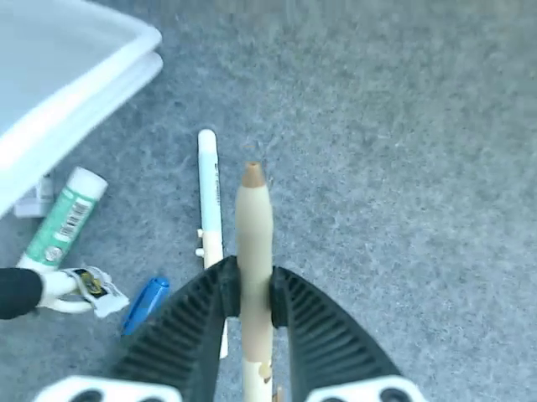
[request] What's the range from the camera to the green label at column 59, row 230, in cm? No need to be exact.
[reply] I'd estimate 23 centimetres.
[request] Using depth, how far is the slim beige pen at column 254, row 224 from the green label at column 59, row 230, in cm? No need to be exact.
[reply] 17 centimetres or so.
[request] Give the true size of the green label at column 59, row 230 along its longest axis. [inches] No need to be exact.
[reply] Approximately 2 inches.
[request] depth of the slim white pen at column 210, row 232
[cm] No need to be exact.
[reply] Roughly 24 centimetres.
